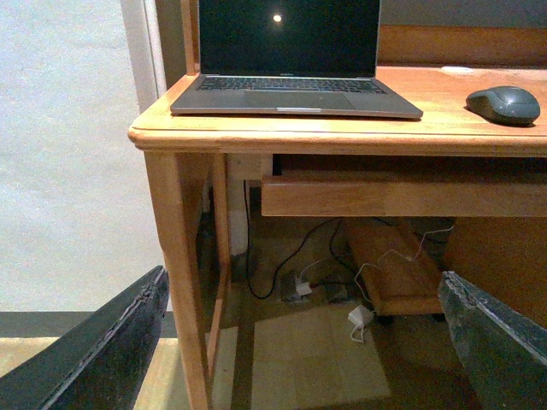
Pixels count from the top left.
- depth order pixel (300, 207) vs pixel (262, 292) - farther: pixel (262, 292)
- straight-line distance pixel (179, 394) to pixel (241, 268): 41.0 cm
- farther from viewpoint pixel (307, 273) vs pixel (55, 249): pixel (307, 273)
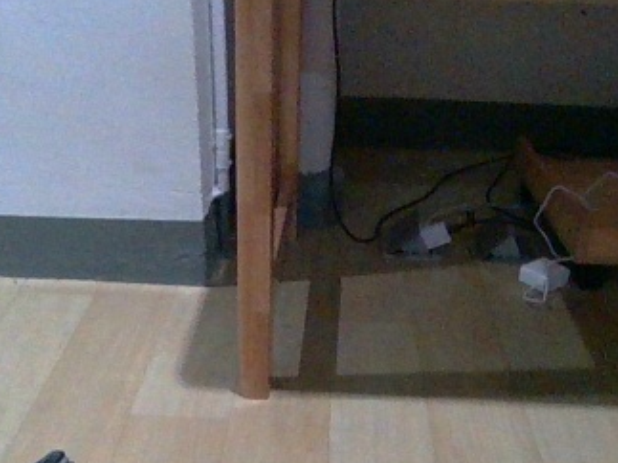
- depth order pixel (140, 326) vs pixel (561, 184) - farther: pixel (561, 184)
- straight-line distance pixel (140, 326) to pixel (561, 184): 78.0 cm
